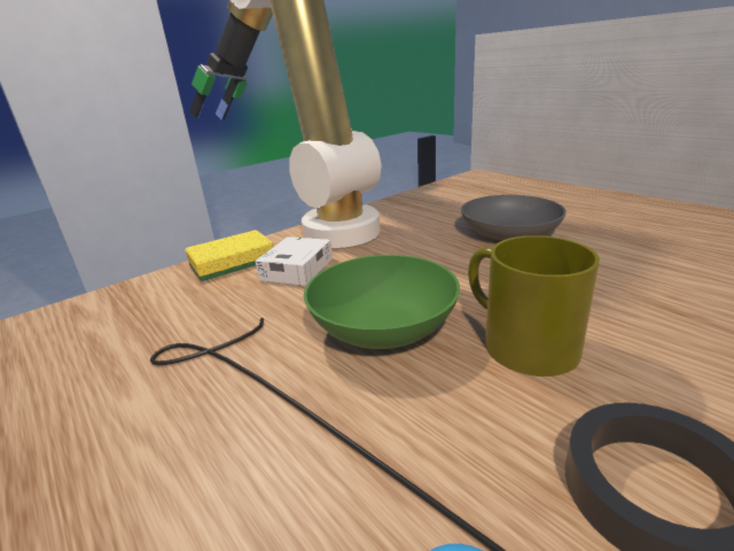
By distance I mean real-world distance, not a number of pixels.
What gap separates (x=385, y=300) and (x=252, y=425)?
7.84 inches

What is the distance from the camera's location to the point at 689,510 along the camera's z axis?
247 mm

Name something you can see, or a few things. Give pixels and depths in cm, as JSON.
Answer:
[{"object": "sponge", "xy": [227, 254], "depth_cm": 57.1}, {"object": "mug", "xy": [537, 304], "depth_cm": 32.8}, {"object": "bowl", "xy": [513, 215], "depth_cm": 67.5}]

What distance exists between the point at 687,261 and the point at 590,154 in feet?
1.128

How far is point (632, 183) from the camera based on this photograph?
75.6cm

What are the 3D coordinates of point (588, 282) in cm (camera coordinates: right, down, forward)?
(16.7, 0.6, 32.4)

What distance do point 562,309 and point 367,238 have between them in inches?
13.74

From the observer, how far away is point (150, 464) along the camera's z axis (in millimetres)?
303

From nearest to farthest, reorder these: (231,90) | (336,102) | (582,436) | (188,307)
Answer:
(582,436) → (188,307) → (336,102) → (231,90)

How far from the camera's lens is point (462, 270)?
539mm

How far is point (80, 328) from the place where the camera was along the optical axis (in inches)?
18.75

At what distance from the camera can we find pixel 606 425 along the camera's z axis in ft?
0.919

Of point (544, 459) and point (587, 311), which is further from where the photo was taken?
point (587, 311)

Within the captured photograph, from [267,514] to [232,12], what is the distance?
0.751 meters

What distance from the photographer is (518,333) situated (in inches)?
13.64

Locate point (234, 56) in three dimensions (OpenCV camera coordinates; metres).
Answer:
(-0.232, -0.382, 0.757)

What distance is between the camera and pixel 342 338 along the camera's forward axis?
37.4 centimetres

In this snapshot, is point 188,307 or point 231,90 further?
point 231,90
